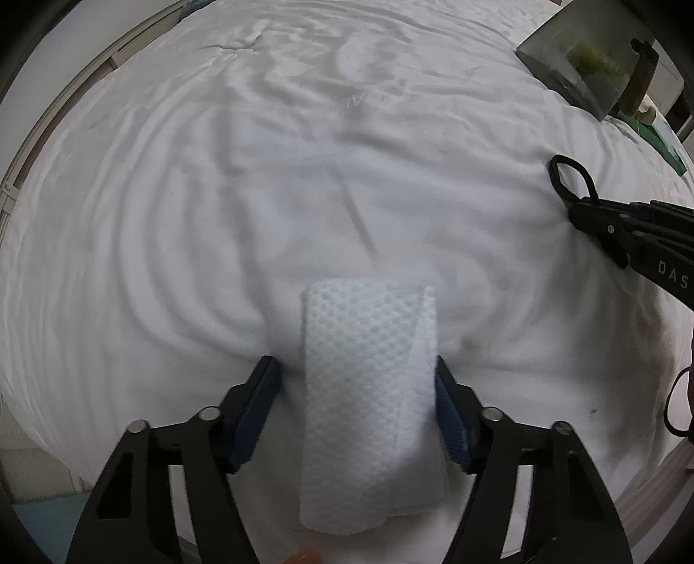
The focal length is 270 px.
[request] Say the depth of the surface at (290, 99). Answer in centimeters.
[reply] 13.1
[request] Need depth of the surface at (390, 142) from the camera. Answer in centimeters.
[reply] 12.0
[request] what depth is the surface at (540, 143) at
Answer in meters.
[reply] 0.120
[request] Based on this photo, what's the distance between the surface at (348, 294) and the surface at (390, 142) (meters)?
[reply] 0.083
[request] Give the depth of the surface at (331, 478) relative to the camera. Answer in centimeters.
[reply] 8.1
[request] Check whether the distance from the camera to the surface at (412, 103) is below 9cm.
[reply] No
